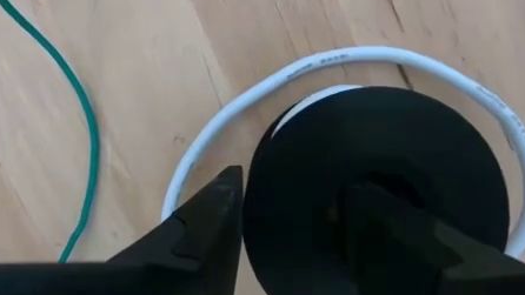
In the image from the wrist camera, what shift lines the gripper up on the small black spool seen at x=379, y=135?
I'd say 2.0 centimeters to the right and 1.8 centimeters up.
